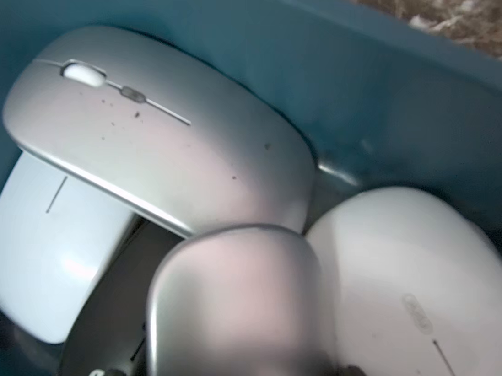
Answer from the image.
To fit around the silver oval mouse at (x=119, y=109), the fingers should spread 5 cm.
The overall length of the silver oval mouse at (x=119, y=109) works out to 11 cm.
Comparing the silver oval mouse at (x=119, y=109) and the white mouse at (x=58, y=229), the more distant object is the white mouse.
Measured point to point, the white mouse at (x=58, y=229) and the silver oval mouse at (x=119, y=109) are 5 cm apart.
